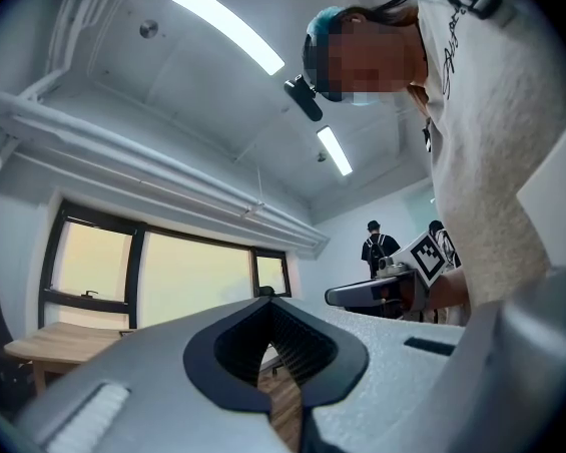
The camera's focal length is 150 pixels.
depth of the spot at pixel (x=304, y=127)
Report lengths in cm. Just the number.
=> 223.3
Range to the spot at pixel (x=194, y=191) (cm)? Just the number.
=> 130.4
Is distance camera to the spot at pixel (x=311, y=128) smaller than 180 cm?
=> No
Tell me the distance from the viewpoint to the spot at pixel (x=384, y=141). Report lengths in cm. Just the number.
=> 267.6
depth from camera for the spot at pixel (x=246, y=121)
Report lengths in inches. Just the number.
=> 77.3
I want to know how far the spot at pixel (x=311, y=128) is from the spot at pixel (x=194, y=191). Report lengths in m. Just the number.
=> 2.098
